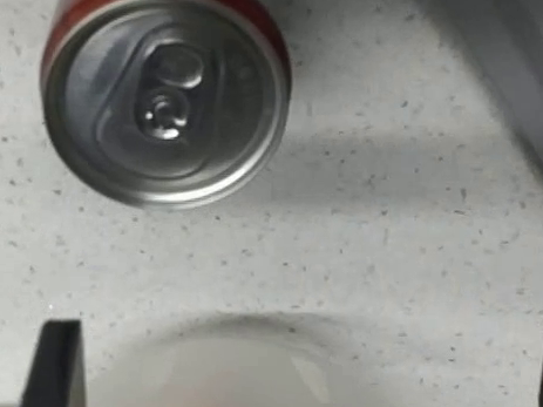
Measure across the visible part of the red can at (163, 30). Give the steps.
Real size ≈ 4.9 cm
Edge pixels: (41, 60), (270, 4)
Apparent size = sqrt((270 - 41)^2 + (60 - 4)^2) = 236 px
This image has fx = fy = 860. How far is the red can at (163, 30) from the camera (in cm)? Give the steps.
Distance from the camera = focal length * real size / apparent size = 860 * 4.9 / 236 = 17.9 cm
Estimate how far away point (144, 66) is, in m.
0.18
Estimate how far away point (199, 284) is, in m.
0.36
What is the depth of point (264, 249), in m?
0.34
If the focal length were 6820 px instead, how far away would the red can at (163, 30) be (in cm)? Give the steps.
Distance from the camera = focal length * real size / apparent size = 6820 * 4.9 / 236 = 141.6 cm
